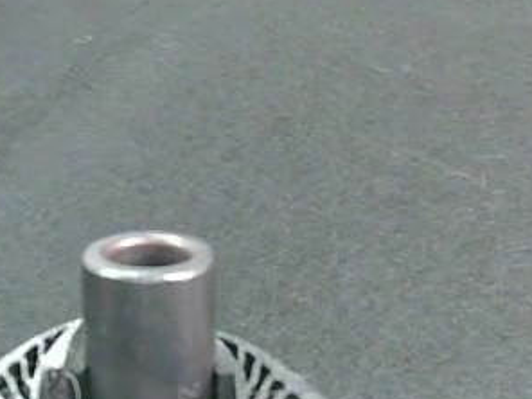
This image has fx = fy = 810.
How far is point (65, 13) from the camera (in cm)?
34.5
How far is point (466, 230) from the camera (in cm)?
27.8
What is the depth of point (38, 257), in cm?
25.9
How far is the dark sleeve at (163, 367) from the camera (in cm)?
12.1
